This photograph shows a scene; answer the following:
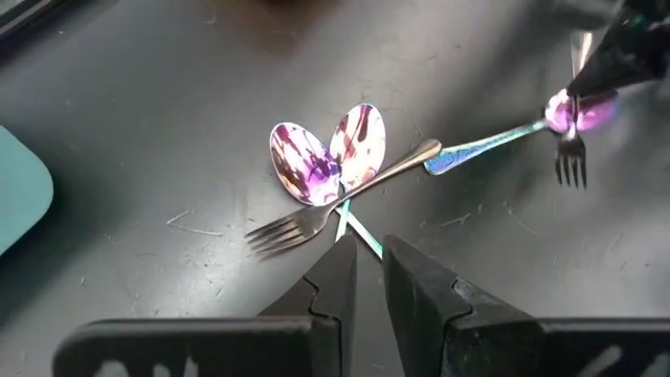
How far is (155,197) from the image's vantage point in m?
0.240

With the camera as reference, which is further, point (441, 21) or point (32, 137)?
point (441, 21)

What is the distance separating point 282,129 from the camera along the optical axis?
23.9cm

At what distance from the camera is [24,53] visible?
9.93 inches

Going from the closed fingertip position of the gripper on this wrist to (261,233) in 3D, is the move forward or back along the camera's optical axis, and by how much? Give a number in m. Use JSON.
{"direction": "forward", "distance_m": 0.136}

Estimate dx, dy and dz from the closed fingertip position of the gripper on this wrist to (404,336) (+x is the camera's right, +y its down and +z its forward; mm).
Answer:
(6, 17, -25)

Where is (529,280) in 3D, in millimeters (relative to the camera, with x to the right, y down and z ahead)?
(154, 71, 273)

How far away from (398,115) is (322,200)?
0.347ft

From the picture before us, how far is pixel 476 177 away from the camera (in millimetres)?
291

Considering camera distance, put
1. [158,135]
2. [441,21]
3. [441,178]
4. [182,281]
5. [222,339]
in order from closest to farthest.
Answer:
[222,339]
[182,281]
[158,135]
[441,178]
[441,21]

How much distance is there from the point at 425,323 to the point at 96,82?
296 millimetres

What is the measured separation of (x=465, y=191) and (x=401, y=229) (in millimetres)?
68

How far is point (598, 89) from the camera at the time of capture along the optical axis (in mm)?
281

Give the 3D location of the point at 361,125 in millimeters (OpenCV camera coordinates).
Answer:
(17, -50, 255)

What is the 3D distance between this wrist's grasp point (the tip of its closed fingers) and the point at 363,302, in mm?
148

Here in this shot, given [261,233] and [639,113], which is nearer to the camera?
[261,233]

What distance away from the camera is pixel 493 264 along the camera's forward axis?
0.271 metres

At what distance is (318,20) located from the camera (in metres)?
0.308

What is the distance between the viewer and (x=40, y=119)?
0.790 ft

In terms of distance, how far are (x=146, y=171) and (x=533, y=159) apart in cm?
32.3

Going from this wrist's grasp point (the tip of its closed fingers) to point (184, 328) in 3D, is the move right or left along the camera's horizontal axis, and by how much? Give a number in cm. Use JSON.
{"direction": "left", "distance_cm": 2.6}

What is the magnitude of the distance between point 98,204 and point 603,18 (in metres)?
0.527

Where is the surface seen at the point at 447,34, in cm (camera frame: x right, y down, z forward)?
(10.7, -15.5, 33.1)

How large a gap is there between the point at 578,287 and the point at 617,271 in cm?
4.4

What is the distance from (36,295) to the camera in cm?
21.1

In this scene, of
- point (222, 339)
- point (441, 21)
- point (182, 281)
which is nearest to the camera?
point (222, 339)
